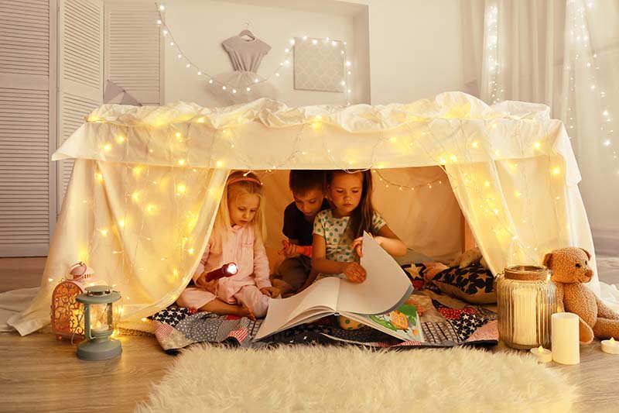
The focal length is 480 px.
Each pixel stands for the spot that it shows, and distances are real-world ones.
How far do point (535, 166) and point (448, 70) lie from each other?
3.02 meters

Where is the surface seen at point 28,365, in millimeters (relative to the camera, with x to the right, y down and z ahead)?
(-725, 409, 1236)

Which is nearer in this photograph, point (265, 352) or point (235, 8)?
point (265, 352)

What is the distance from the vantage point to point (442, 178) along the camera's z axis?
2.23 metres

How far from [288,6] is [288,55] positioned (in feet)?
1.39

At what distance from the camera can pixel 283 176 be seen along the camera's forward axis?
88.0 inches

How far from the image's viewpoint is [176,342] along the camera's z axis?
133 cm

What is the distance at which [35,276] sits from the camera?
2592 millimetres

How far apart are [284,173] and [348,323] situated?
3.25 ft

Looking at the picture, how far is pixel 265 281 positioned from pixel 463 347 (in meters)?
0.73

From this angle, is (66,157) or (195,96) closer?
(66,157)

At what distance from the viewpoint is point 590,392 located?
104 centimetres

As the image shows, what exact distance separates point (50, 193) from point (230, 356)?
286 centimetres

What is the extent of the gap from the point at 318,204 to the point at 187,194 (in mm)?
574

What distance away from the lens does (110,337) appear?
1.44 m

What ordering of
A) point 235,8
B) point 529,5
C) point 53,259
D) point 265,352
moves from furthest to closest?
1. point 235,8
2. point 529,5
3. point 53,259
4. point 265,352

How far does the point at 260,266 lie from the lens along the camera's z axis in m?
1.74

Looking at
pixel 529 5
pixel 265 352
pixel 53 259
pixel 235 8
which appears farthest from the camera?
pixel 235 8

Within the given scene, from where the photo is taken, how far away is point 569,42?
9.93 ft

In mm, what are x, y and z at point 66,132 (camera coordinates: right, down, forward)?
(-1794, -547, 3537)

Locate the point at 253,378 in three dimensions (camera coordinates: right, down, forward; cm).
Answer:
(-12, 38, 106)

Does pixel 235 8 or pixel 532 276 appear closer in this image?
pixel 532 276

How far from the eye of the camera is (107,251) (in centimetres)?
155
